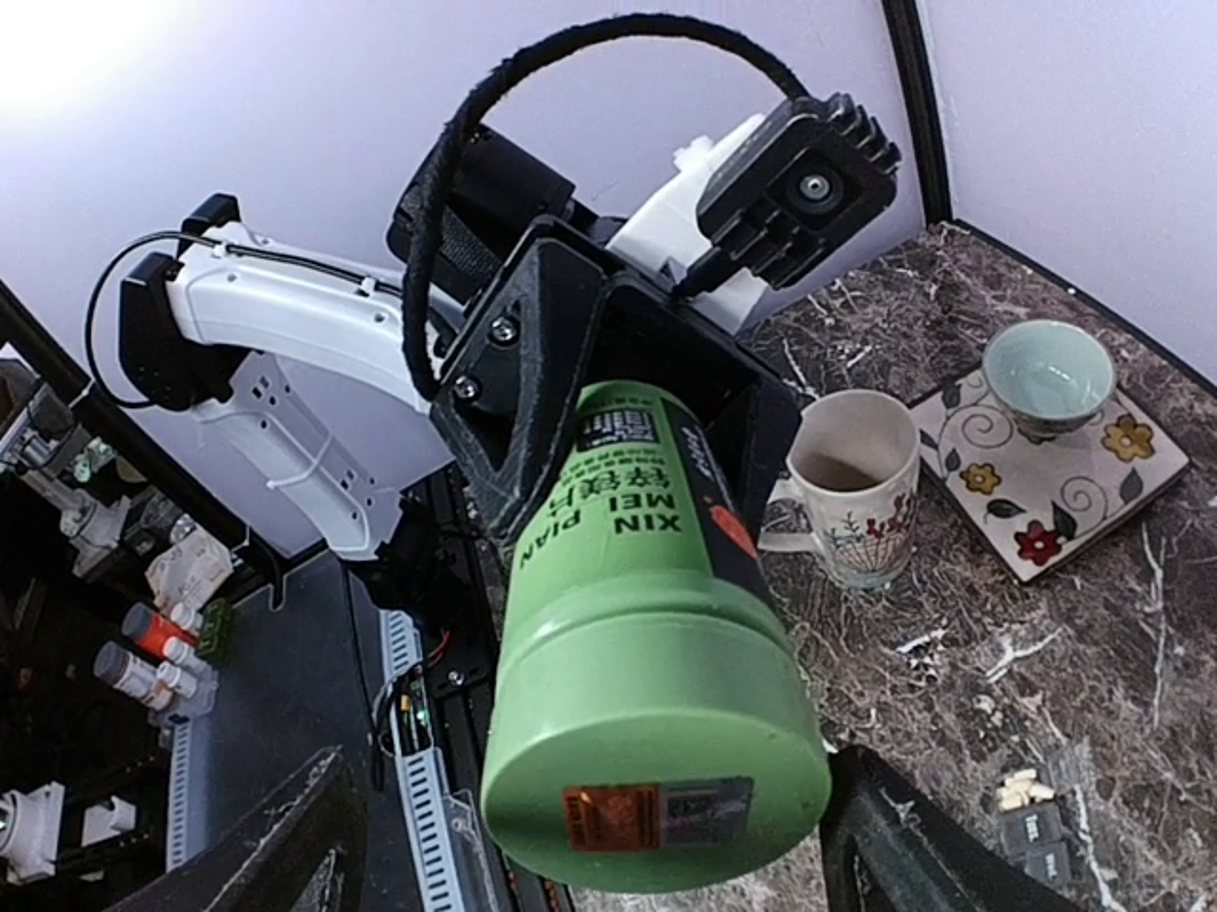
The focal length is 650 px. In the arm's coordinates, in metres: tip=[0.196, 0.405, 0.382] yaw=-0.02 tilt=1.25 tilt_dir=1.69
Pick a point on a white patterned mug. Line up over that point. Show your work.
White patterned mug: pixel (850, 460)
Spot straight below the gripper: (593, 787)
Gap right in the picture ≈ 0.089 m
Gap up in the picture ≈ 0.285 m
Picture right, in the arm's axes = (cos(yaw), sin(yaw)) = (cos(-0.02), sin(-0.02)) = (1.000, -0.020)
Picture up, in the arm's axes = (-sin(yaw), cos(yaw)) = (0.020, 1.000)
Move = gap right * picture right + gap up * picture up = 0.089 * (1.000, -0.020) + 0.285 * (0.020, 1.000) = (0.095, 0.283) m
Target = tip + move = (0.196, 0.405) + (0.095, 0.283) = (0.291, 0.688) m
Length of the move = sqrt(0.095^2 + 0.283^2) = 0.299 m
Lined up to begin with (within 0.02 m)? 0.299 >= 0.02, so no
